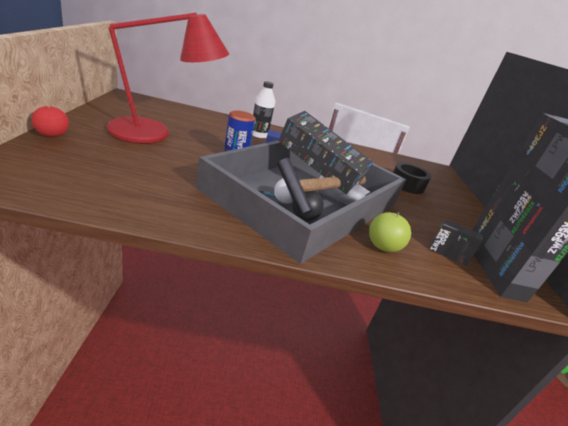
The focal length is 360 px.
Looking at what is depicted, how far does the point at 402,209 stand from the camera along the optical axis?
0.92m

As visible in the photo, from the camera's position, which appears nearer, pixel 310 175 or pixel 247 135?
pixel 247 135

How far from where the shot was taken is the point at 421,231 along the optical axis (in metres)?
0.84

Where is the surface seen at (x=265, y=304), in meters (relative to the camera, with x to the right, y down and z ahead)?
(-0.093, 0.452, 1.771)

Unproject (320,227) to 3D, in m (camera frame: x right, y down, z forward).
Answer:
(0.064, 0.025, 0.629)

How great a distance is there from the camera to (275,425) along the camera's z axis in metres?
1.29

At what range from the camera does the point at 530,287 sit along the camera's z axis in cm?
67.3

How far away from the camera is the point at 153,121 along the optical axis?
3.272 feet

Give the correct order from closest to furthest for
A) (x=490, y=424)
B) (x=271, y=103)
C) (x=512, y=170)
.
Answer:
(x=512, y=170)
(x=490, y=424)
(x=271, y=103)

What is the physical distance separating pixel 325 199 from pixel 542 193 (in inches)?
16.71

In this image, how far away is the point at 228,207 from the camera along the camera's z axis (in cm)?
73.1

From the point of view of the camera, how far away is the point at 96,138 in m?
0.88

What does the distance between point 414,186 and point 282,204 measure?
42.3 centimetres

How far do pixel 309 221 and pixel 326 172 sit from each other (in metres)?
0.13

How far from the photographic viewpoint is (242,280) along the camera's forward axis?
1.88 meters

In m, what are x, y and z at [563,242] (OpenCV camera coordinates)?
(0.480, 0.051, 0.619)

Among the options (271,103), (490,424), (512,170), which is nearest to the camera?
(512,170)

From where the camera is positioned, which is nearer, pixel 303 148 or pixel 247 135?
pixel 303 148

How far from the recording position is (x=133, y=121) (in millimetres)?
968

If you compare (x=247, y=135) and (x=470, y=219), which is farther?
(x=470, y=219)

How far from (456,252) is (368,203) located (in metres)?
0.21

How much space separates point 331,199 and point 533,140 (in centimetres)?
42.0

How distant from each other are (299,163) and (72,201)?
0.57 metres
